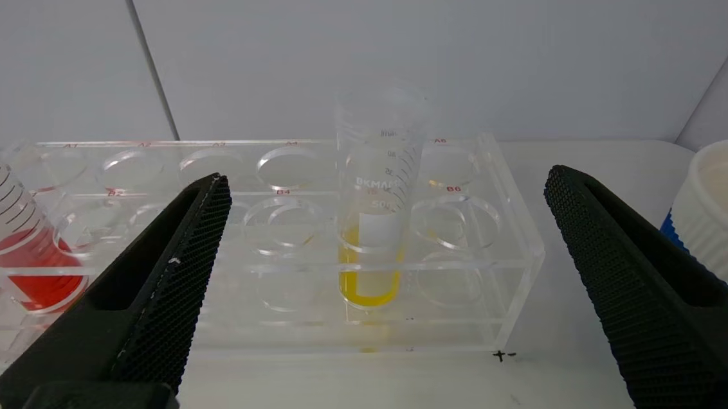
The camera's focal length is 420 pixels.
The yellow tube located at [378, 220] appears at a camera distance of 14.6 cm.
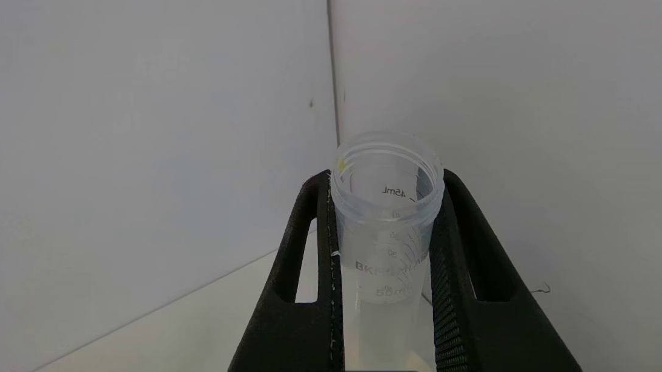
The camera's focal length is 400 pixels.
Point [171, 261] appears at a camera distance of 28.0 cm.
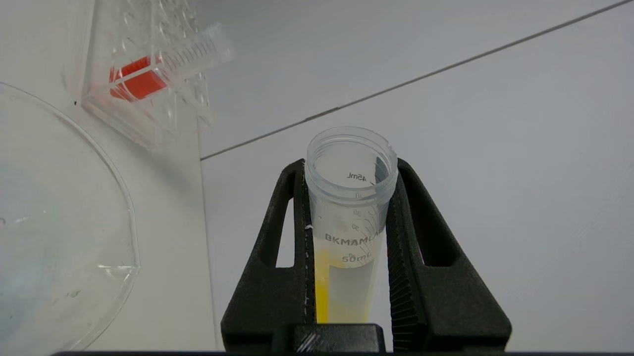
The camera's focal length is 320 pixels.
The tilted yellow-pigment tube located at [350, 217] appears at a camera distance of 10.7 cm.
